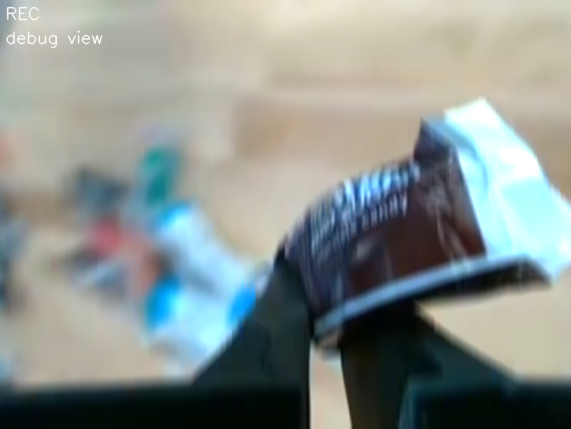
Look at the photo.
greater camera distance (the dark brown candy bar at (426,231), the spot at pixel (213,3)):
the spot at pixel (213,3)
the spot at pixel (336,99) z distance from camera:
255mm
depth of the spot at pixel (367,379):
73mm
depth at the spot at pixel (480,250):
71mm
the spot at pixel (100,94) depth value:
379mm
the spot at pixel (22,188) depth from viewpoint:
477mm
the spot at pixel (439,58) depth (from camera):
220mm
